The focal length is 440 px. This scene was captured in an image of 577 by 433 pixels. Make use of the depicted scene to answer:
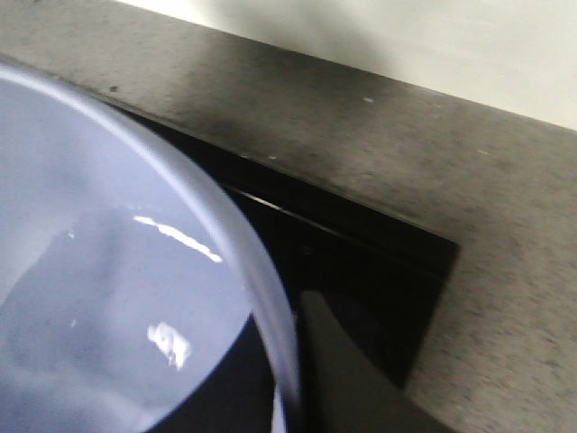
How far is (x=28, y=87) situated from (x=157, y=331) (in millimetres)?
91

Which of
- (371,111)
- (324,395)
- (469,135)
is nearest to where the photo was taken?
(324,395)

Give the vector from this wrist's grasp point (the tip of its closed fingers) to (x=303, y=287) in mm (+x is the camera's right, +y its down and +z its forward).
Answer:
(8, 27, 204)

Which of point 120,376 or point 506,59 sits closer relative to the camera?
point 120,376

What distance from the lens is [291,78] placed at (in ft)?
1.261

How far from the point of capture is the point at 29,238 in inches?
6.13

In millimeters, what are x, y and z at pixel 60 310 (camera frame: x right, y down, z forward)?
(-84, 37, 161)

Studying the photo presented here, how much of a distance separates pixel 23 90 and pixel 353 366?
0.315 feet

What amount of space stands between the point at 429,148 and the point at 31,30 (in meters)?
0.443

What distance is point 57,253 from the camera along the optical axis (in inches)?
6.24

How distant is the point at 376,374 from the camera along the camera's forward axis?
0.252 ft

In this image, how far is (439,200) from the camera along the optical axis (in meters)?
0.321

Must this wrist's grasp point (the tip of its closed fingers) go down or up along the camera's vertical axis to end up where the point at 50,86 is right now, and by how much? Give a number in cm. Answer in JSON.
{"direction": "up", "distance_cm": 5.9}

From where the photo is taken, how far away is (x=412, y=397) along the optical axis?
28.6 cm

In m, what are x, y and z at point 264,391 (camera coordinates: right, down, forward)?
(-0.005, 0.031, 0.074)

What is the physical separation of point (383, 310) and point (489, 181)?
0.119 meters

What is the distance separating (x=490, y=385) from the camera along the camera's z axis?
0.276 meters

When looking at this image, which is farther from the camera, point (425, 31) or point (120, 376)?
point (425, 31)

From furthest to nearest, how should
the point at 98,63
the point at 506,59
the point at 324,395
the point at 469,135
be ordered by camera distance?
the point at 98,63
the point at 469,135
the point at 506,59
the point at 324,395

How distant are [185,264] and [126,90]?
32.9 centimetres

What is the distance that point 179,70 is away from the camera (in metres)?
0.417

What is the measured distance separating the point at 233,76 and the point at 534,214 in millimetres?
269

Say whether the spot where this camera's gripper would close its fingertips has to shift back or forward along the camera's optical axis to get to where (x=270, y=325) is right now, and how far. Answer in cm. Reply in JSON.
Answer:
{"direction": "back", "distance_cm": 2.4}

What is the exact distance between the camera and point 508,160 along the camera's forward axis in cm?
31.9

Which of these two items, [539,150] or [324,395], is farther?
[539,150]

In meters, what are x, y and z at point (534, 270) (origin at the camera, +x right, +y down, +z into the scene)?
(0.159, 0.041, 0.292)

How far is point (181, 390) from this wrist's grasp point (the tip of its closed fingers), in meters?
0.064
